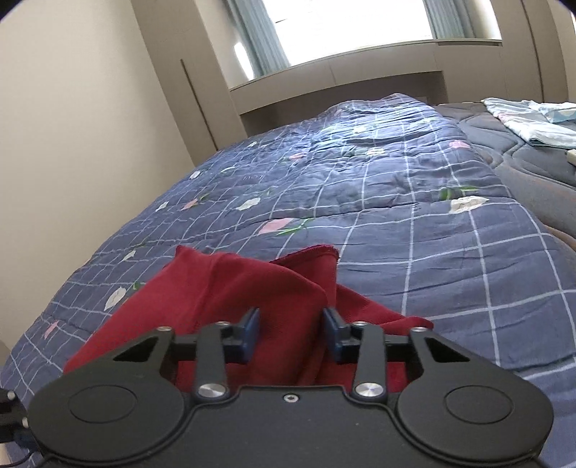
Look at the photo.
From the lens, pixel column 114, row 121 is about one hundred thirty-three centimetres away.
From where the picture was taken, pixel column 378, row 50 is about one hundred twenty-one centimetres away.
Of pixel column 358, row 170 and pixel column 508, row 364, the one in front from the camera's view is pixel column 508, row 364.
